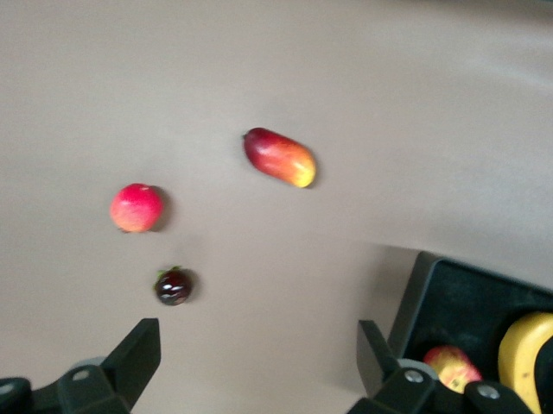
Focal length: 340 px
The depth gap between the apple near column 454, row 366 and the farther small dark fruit near column 174, row 287 is 3.1 inches.
The depth gap between the banana near column 527, row 354 and the farther point at column 177, row 46 is 3.4 inches.
The depth gap between the box near column 449, row 294 and the farther point at column 38, row 216 is 4.1 inches.
The camera sees the point at column 464, row 71 at a depth of 19.2 inches.
The distance from the camera to the point at column 220, row 46 is 21.3 inches.
Relative to the camera, the point at column 410, row 193 sits at a depth of 20.3 inches.
The point at column 352, row 334 appears at a camera distance of 21.5 inches.
Along the camera's viewing axis, the point at column 265, row 325 is 22.4 inches out.
